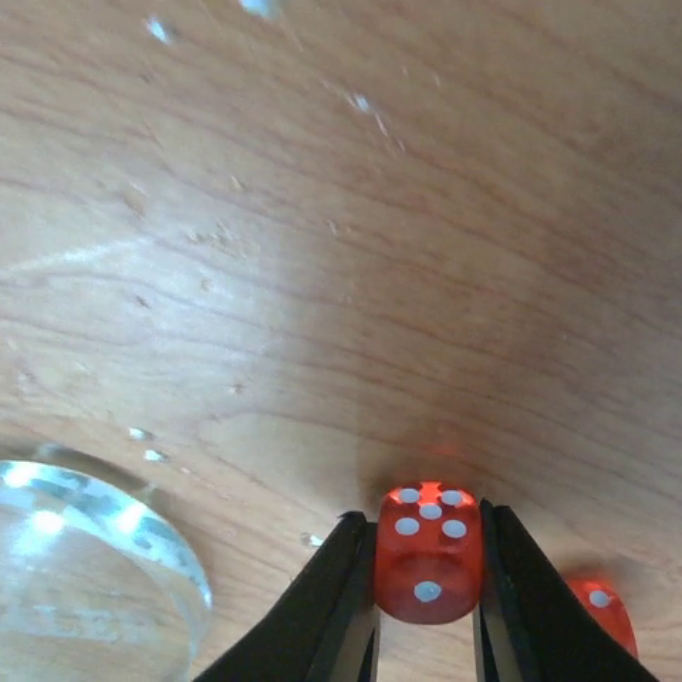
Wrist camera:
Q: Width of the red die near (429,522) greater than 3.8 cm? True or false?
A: False
